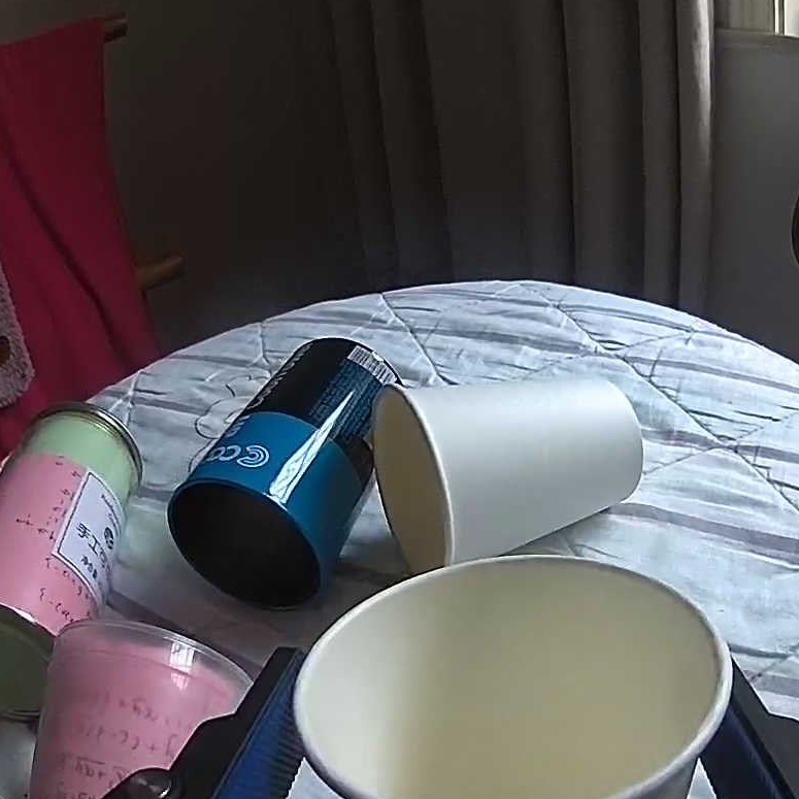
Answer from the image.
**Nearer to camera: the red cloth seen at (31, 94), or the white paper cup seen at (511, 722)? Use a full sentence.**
Of the white paper cup seen at (511, 722) and the red cloth seen at (31, 94), the one nearer the lens is the white paper cup.

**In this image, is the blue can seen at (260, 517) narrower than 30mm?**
No

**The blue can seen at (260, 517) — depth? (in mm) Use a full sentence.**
The blue can seen at (260, 517) appears at a camera distance of 209mm.

